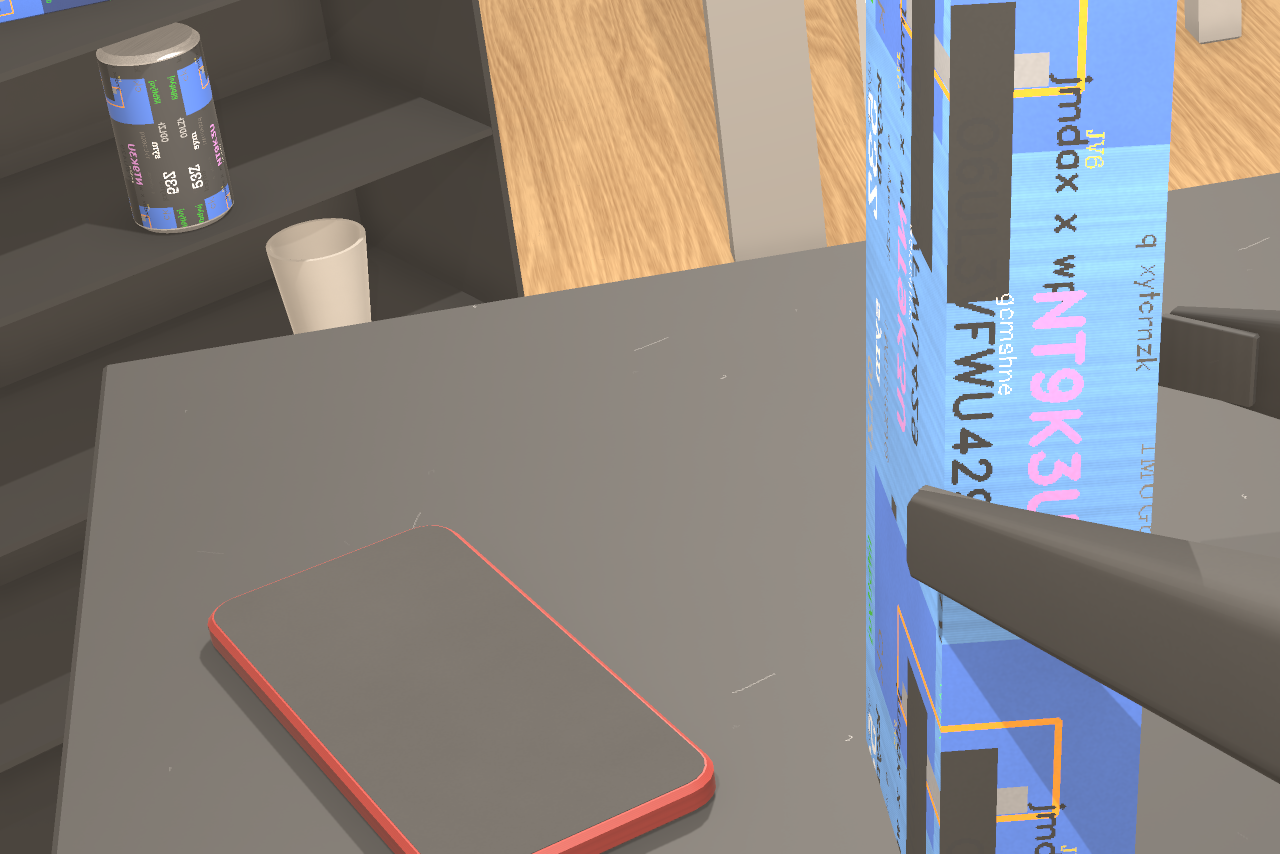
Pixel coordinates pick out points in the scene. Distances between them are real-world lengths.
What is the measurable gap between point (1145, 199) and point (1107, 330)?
2.3cm

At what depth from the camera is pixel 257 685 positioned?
2.282 feet

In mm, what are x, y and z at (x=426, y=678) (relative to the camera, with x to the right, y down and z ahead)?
(-54, 64, 685)

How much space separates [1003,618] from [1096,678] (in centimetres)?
1.9

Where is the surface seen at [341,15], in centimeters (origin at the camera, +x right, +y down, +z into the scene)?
(-21.6, -29.7, 194.0)

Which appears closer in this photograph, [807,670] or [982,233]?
[982,233]

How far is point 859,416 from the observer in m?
0.80

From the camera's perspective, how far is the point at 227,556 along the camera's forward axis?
2.518 ft

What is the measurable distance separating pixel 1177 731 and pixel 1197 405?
6.32 inches

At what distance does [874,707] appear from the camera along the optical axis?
540 mm

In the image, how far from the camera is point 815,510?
751 mm

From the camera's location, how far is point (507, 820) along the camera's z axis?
0.63m

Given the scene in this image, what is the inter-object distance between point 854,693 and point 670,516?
0.11 meters

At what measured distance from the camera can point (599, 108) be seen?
135.46 inches

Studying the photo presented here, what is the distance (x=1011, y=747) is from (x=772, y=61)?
2.45 m

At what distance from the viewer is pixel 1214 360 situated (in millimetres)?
499

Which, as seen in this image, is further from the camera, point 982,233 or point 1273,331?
point 1273,331

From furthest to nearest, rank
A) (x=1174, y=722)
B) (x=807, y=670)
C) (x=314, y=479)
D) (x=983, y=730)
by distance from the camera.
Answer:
(x=314, y=479) → (x=807, y=670) → (x=983, y=730) → (x=1174, y=722)

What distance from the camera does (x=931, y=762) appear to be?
472mm

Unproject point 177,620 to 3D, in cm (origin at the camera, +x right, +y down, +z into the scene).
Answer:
(-12.7, 5.3, 74.0)

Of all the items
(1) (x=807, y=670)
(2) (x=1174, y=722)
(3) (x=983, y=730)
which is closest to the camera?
(2) (x=1174, y=722)

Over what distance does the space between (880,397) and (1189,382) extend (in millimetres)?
58

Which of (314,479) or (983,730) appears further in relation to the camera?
(314,479)
